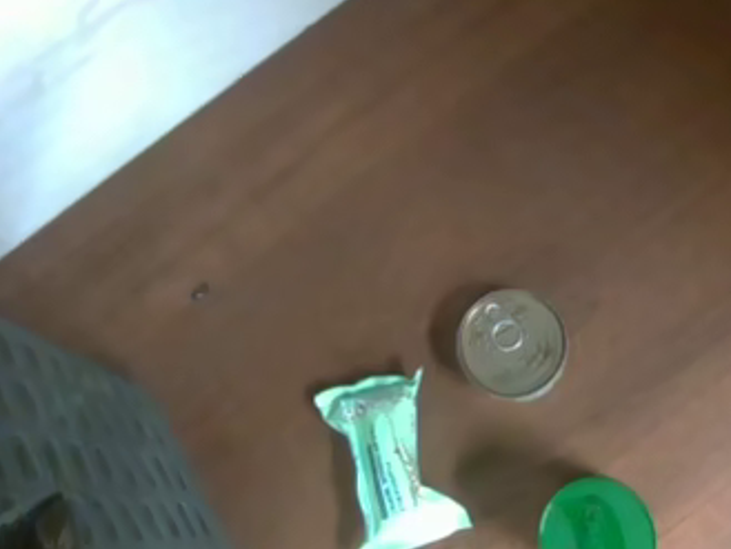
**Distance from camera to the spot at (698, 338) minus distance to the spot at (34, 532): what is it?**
Roughly 39.0 cm farther from the camera.

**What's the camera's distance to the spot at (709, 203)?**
I'd estimate 50.3 cm.

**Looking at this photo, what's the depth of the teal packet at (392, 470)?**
Its depth is about 47.0 cm.

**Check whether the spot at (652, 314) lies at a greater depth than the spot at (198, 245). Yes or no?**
no

